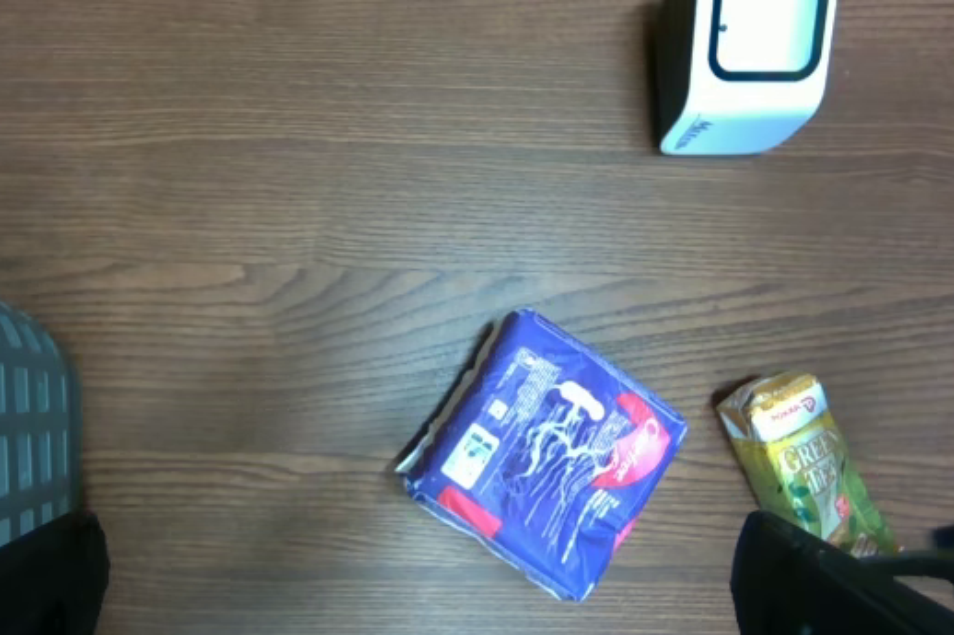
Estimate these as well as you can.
<question>What is the depth gap between the gripper fingertips and the yellow-green packet located at x=778, y=420, along the approach direction only in centimeters?</question>
<answer>23.7 cm.</answer>
<question>Which side of the fingers is the yellow-green packet located at x=778, y=420 on, and how far over in centimeters?</question>
<answer>Right: 22.8 cm.</answer>
<question>From the tips of the fingers, how far is it to the purple packet located at x=536, y=462 in centimeters?</question>
<answer>25.5 cm.</answer>
